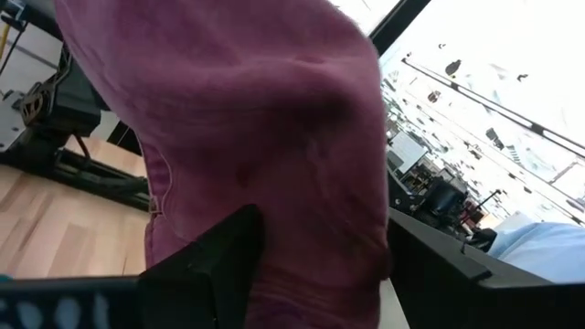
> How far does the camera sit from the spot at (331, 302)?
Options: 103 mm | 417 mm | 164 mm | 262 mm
103 mm
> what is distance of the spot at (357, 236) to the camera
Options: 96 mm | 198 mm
96 mm
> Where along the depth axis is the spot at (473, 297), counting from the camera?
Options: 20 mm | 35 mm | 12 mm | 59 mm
59 mm
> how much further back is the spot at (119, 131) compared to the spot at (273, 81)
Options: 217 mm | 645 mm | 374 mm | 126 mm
645 mm
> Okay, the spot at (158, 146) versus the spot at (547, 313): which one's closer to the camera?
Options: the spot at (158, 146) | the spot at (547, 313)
the spot at (547, 313)
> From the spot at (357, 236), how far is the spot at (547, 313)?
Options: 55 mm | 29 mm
55 mm
